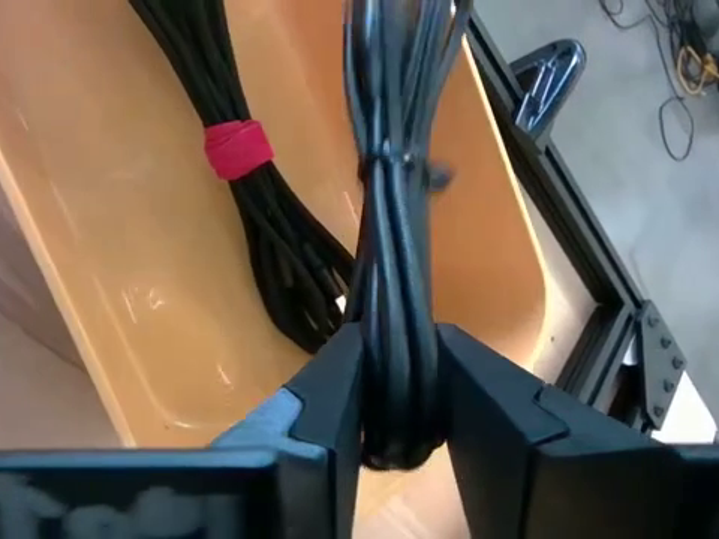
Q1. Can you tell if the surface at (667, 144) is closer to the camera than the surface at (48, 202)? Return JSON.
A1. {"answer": false}

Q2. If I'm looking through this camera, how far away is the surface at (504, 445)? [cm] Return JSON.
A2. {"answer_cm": 7}

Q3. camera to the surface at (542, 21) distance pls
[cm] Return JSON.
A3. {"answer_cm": 177}

